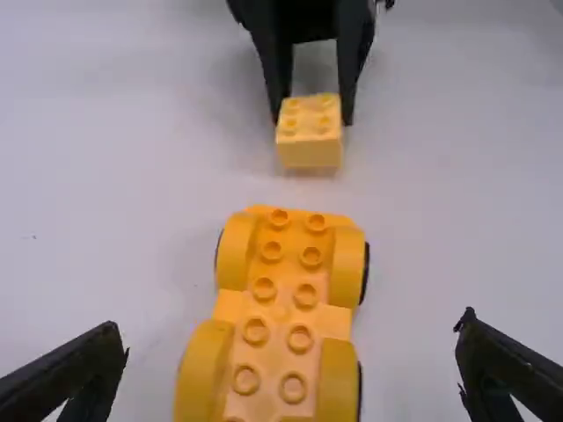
Point (x=238, y=370): less than 300mm from camera?
[A] Yes
[B] No
A
Point (x=223, y=280): less than 170mm from camera?
[A] No
[B] Yes
B
Point (x=297, y=230): less than 70mm from camera?
[A] No
[B] Yes
A
Point (x=193, y=27): less than 500mm from camera?
[A] No
[B] Yes
B
Point (x=223, y=245): less than 260mm from camera?
[A] Yes
[B] No
A
Point (x=177, y=195): less than 400mm from camera?
[A] Yes
[B] No
A
How far is point (x=171, y=167) from me, looking through this camera?
[A] 197mm
[B] 364mm
[C] 107mm
A
